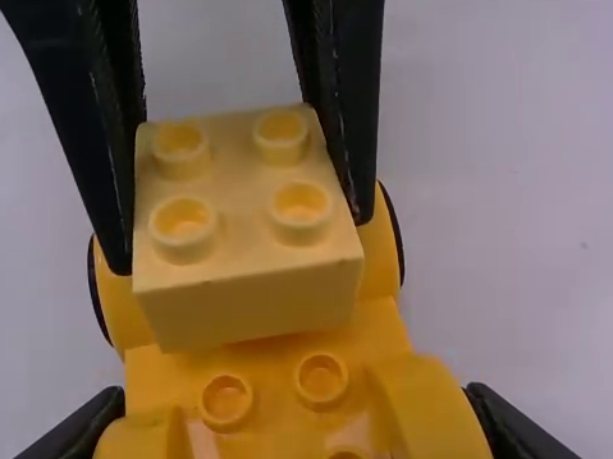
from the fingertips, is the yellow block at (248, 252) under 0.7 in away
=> No
